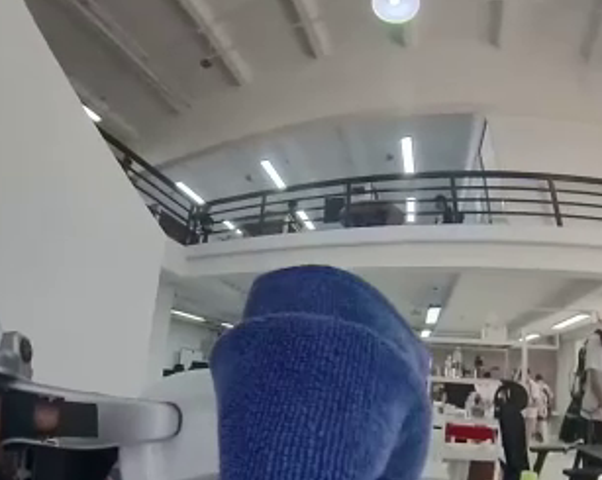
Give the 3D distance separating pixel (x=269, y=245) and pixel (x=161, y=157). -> 340 cm
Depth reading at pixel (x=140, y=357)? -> 179 cm
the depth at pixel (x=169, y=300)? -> 500 cm
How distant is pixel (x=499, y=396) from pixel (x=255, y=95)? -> 541 cm
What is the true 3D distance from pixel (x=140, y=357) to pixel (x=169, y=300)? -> 345 cm
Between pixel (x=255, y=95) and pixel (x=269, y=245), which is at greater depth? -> pixel (x=255, y=95)
